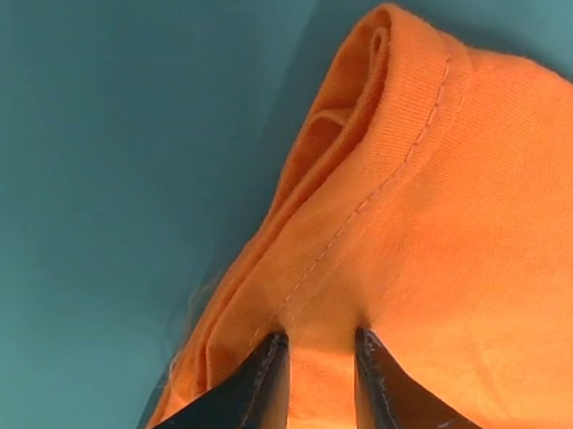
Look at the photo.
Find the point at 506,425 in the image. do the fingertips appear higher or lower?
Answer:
higher
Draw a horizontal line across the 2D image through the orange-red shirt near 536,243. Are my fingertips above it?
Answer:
no
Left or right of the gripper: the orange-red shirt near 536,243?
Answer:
right
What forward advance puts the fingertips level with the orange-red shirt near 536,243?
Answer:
0.016m
